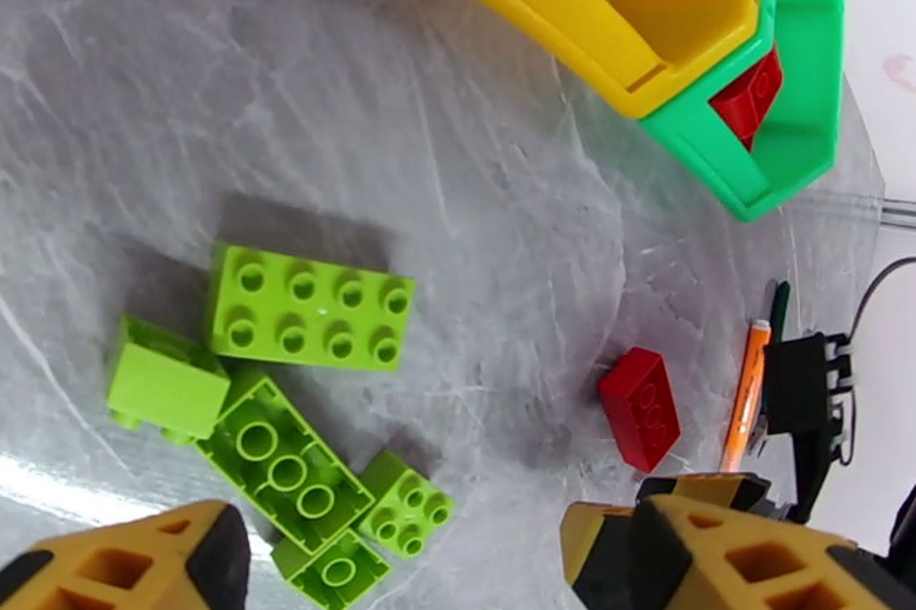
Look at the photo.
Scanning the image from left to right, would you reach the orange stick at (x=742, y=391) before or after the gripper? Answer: After.
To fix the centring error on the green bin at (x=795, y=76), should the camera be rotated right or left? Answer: Right.
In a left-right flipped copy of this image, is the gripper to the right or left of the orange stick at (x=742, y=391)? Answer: Right.
